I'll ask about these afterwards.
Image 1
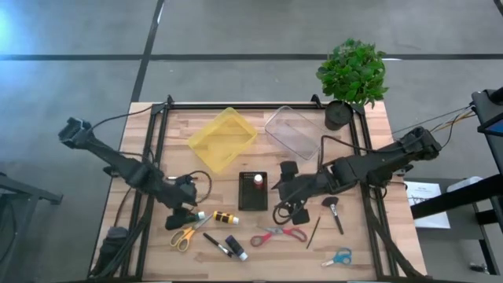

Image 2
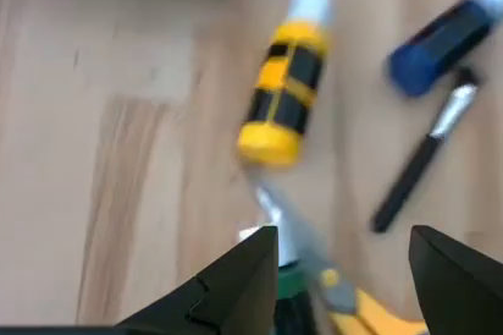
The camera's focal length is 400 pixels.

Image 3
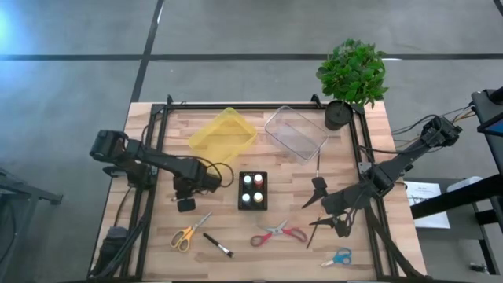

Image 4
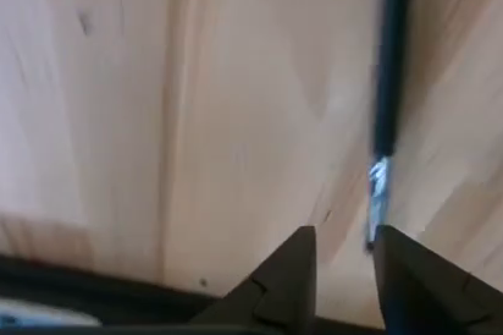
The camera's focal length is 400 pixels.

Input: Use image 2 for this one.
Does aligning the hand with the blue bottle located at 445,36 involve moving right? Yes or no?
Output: Yes
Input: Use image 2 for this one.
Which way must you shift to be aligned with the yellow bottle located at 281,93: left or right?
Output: Left!
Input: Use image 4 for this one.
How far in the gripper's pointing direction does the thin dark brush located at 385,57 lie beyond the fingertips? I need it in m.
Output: Approx. 0.014 meters.
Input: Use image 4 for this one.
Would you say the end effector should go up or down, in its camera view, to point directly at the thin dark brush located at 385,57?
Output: Move the hand up.
